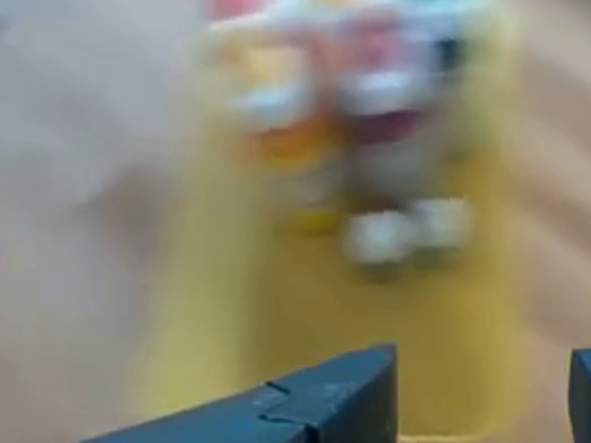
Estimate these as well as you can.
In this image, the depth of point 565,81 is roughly 329 mm.
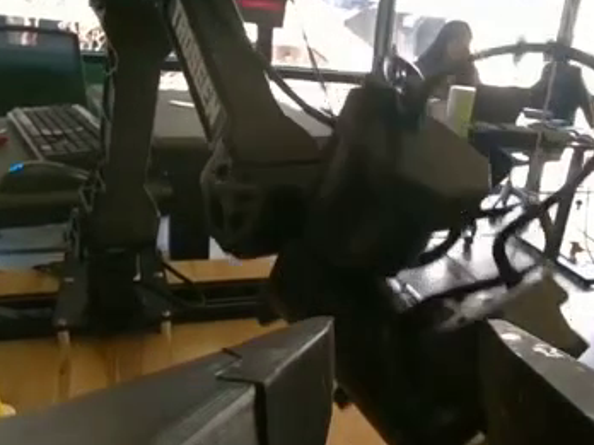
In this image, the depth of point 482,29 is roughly 3696 mm.
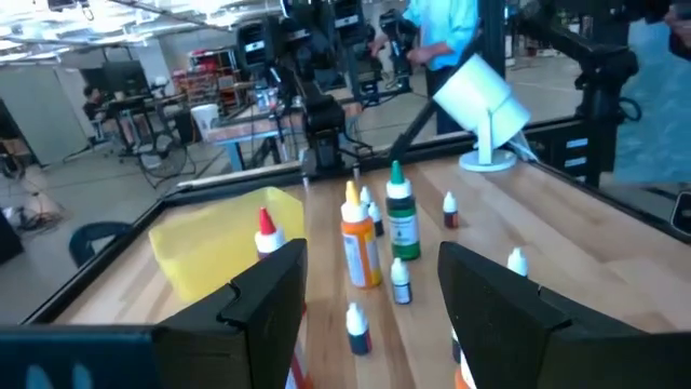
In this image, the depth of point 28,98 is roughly 3850 mm.
